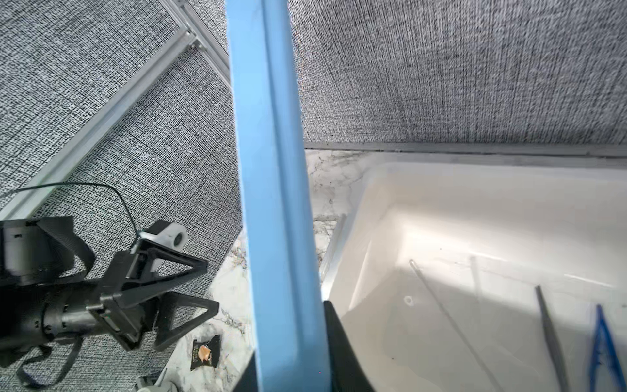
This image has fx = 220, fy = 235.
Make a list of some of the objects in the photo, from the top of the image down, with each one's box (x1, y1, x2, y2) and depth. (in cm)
1. thin metal rod: [160, 0, 231, 88]; 51.9 cm
2. thin metal rod: [0, 29, 196, 220]; 47.3 cm
3. white plastic bin: [323, 163, 627, 392]; 36.2 cm
4. thin metal rod: [535, 286, 570, 392]; 25.1 cm
5. black snack wrapper: [190, 335, 220, 370]; 46.9 cm

